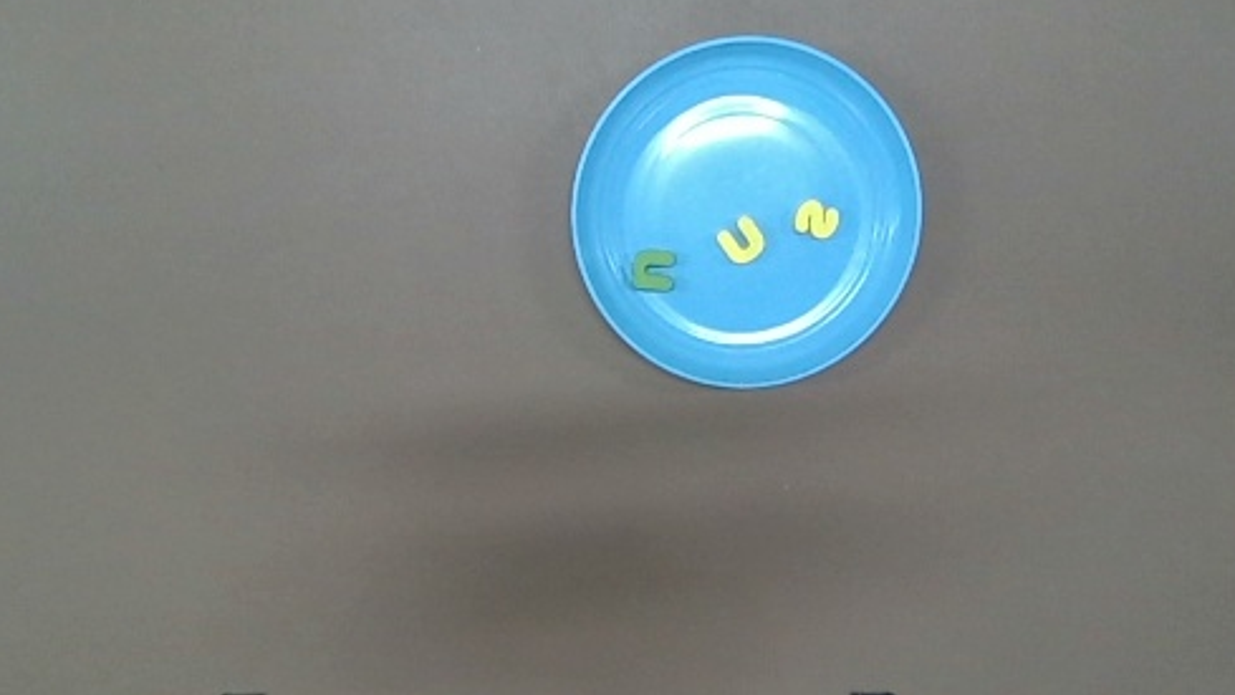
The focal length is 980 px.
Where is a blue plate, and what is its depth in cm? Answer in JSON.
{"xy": [748, 175], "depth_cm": 56.5}
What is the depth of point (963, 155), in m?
0.57
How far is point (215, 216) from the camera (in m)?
0.58
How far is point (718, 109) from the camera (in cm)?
55.8
